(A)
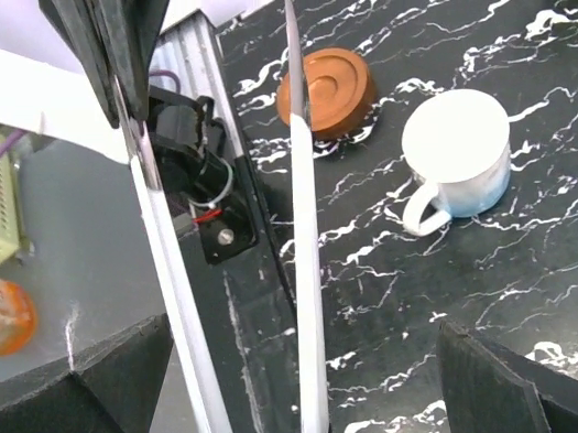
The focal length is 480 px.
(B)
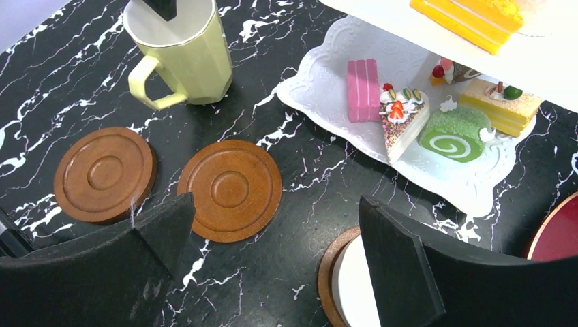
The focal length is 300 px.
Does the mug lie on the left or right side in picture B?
Left
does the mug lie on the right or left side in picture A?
Right
